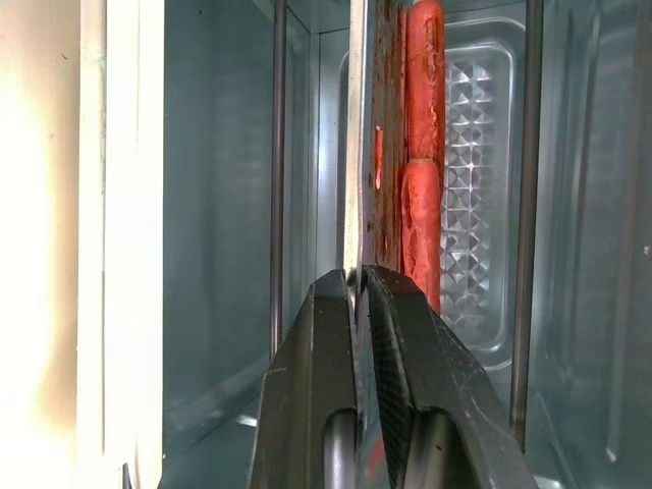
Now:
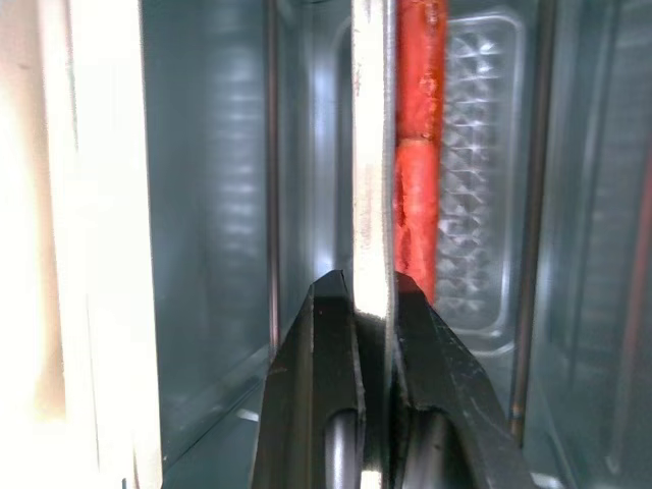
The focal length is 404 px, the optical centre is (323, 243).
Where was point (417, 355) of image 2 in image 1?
on the gripper
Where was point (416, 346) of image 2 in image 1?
on the gripper
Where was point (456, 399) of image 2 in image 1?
on the gripper
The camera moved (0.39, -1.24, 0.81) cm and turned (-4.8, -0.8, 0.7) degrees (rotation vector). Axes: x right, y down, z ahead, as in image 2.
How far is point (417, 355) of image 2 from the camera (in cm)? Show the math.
Match in image 1: it moves with the camera, so can't triangulate
Depth by eye ≈ 6.5 cm
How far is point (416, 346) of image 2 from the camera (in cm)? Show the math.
Match in image 1: it moves with the camera, so can't triangulate
Depth by eye ≈ 6.7 cm
